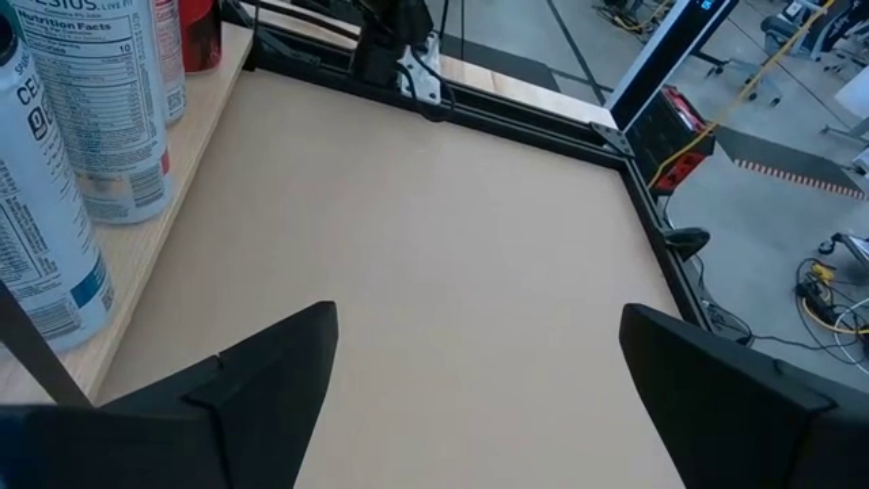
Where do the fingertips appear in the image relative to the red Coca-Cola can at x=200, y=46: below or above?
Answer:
below
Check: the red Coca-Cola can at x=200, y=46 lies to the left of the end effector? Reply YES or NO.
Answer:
YES
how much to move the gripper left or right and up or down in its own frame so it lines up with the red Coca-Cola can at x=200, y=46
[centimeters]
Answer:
21.3 centimeters to the left; 8.8 centimeters up
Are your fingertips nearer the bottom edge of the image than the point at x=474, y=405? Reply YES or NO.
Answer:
NO
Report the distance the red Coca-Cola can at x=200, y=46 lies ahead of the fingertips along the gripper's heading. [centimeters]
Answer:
30.9 centimeters
